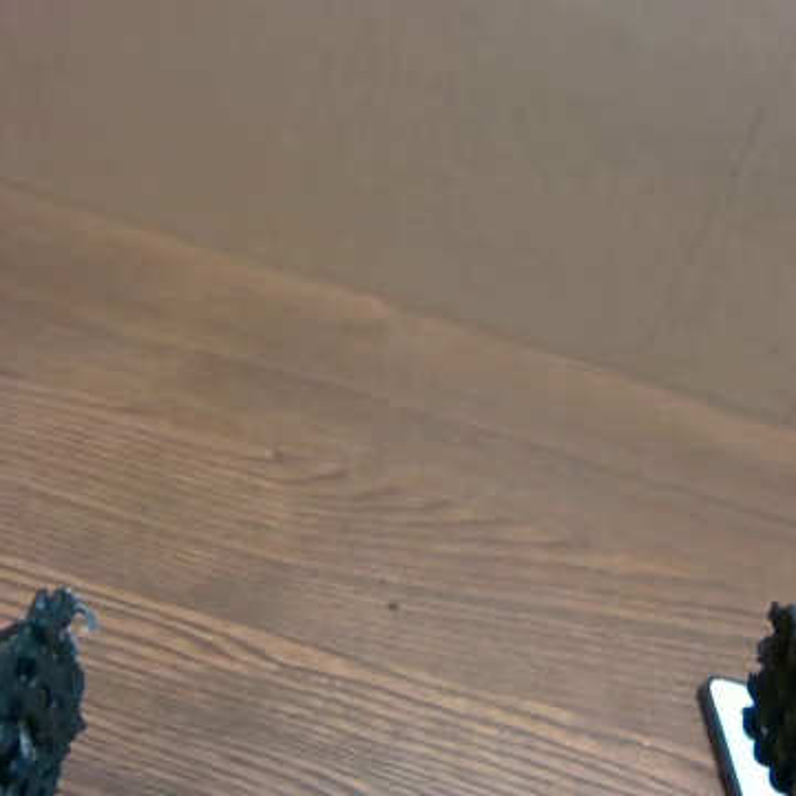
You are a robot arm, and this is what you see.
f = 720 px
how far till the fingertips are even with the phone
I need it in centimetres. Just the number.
16.3

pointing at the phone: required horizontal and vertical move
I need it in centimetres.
13.8 right / 19.6 down

